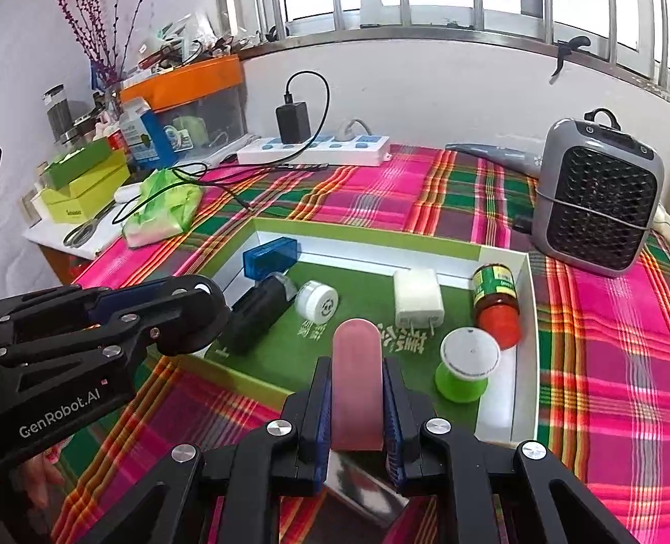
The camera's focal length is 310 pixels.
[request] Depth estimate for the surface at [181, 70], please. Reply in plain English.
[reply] The camera depth at the surface at [181, 70] is 46.8 centimeters.
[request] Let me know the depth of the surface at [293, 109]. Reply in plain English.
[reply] The estimated depth of the surface at [293, 109] from the camera is 44.1 centimeters.
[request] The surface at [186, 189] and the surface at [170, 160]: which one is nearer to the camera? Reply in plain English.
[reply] Of the two, the surface at [186, 189] and the surface at [170, 160], the one nearest the camera is the surface at [186, 189].
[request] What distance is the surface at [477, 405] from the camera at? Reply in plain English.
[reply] The estimated depth of the surface at [477, 405] from the camera is 15.7 centimeters.
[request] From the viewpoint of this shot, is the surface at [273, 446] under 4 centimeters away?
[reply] no
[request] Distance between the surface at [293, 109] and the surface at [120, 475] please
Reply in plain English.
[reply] Going straight from the surface at [293, 109] to the surface at [120, 475] covers 49.6 centimeters.
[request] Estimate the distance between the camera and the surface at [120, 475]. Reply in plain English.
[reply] The surface at [120, 475] is at a depth of 13.9 centimeters.
